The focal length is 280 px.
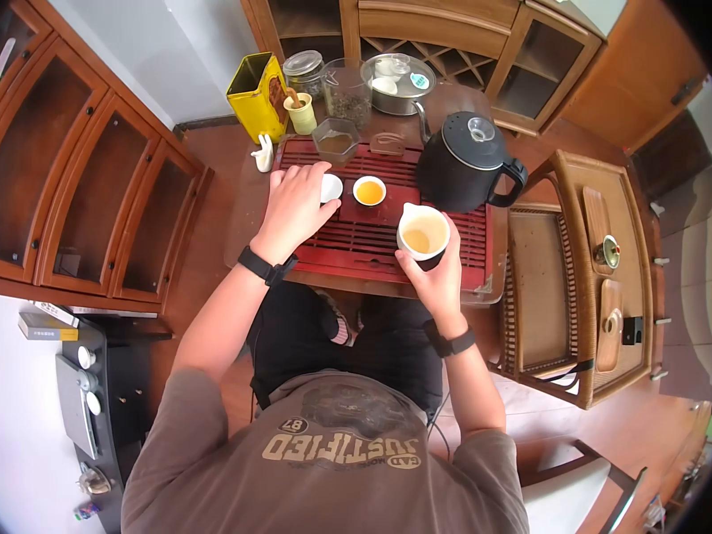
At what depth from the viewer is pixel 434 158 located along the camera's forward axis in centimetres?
41.5

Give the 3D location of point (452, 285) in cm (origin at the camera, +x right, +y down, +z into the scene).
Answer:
(14.3, 2.7, 39.0)

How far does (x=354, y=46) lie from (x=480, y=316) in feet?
4.115

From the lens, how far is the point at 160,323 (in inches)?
44.49

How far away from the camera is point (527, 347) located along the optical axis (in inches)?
39.12

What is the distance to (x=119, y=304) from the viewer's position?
2.815ft

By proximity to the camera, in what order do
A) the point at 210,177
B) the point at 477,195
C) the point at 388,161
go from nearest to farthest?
the point at 477,195 < the point at 388,161 < the point at 210,177

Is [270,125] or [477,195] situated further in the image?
[270,125]

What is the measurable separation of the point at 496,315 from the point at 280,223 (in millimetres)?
962

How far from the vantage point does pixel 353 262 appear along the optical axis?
465mm

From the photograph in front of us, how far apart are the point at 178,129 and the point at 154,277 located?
3.289 feet

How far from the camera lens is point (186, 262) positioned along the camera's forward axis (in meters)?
1.255

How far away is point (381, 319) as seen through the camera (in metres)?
0.628

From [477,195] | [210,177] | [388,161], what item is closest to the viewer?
[477,195]

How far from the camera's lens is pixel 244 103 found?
1.406ft

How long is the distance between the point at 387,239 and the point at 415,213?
95mm

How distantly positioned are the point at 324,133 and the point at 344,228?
176mm

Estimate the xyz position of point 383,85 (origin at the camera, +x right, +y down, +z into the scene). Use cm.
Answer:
(6.8, -40.7, 51.9)

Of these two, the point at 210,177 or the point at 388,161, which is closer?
the point at 388,161

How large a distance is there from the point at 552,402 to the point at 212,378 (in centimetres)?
152.7

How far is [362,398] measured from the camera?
40.5 cm

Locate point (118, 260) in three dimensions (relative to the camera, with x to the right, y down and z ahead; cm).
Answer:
(-94.0, -2.8, 79.1)
